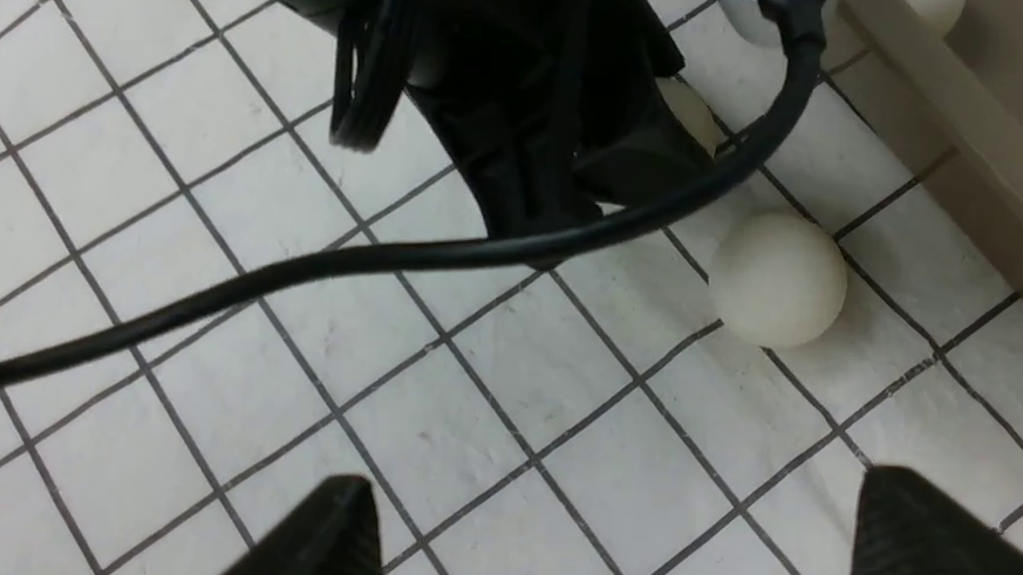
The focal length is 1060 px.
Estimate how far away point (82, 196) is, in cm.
35.3
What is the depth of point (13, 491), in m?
0.32
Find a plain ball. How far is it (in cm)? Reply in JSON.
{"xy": [777, 280], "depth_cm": 30.3}
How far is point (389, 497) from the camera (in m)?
0.31
